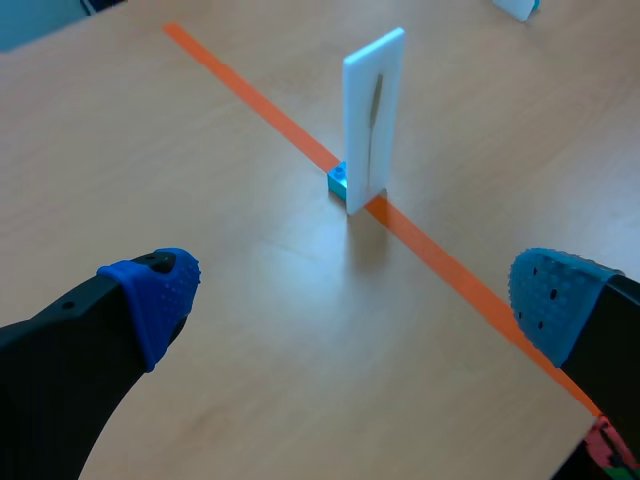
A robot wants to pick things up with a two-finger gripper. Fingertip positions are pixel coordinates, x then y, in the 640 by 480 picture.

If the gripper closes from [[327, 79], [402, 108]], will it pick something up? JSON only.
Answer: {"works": true}

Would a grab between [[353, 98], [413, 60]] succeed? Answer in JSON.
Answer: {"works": false, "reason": "finger_hits_object"}

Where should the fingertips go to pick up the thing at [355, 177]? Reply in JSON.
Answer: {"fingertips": [[321, 117], [417, 57]]}

